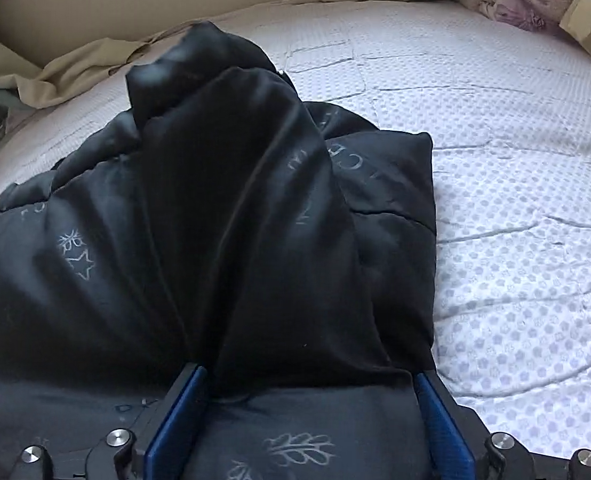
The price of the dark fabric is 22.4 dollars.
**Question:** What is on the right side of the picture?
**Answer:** It is a white quilted surface with a pattern of small grey dots, like a mattress.

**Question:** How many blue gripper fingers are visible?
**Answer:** Two blue gripper fingers are visible.

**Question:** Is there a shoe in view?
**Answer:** No, there is no shoe in view.

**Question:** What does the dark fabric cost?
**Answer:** The dark fabric costs 22.4 dollars.

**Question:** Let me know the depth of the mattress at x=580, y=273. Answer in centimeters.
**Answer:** Approximately 11.1 cm.

